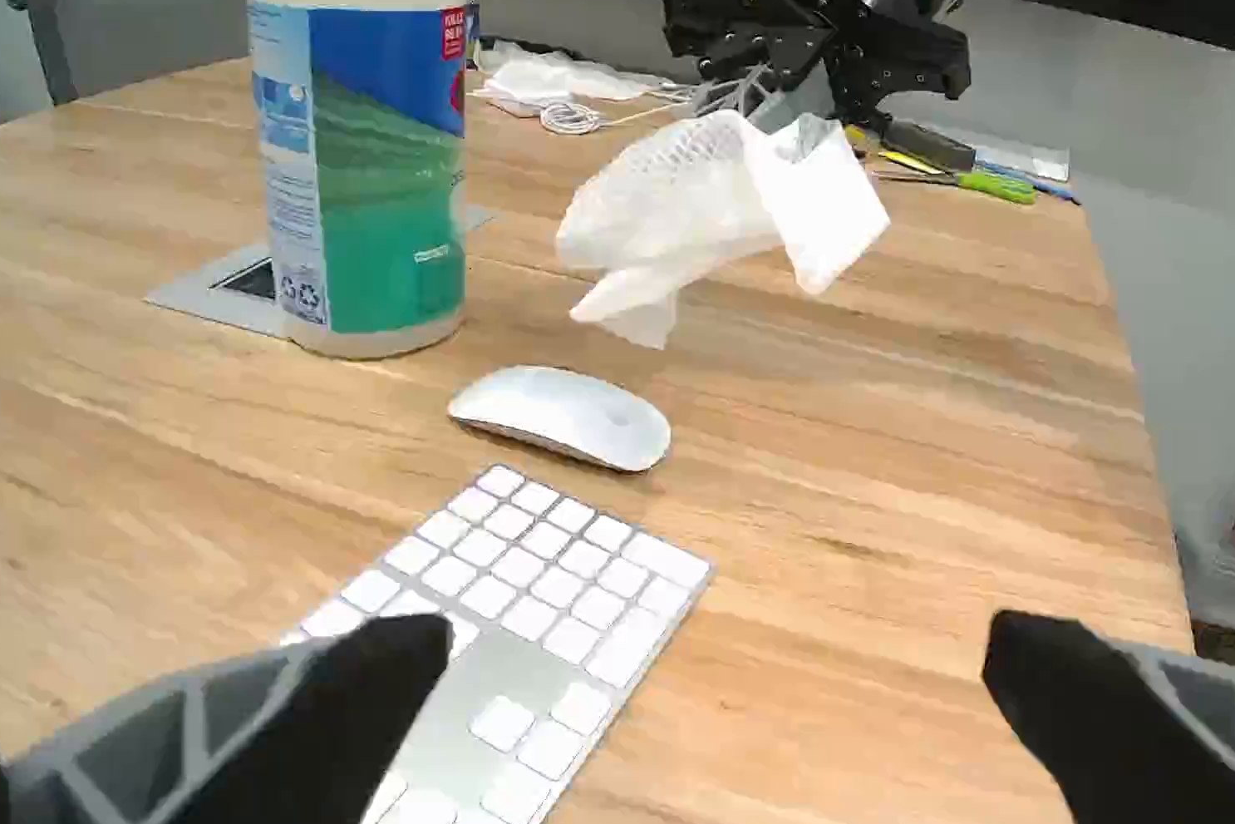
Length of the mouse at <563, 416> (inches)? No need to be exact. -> 4
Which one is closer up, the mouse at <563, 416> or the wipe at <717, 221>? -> wipe
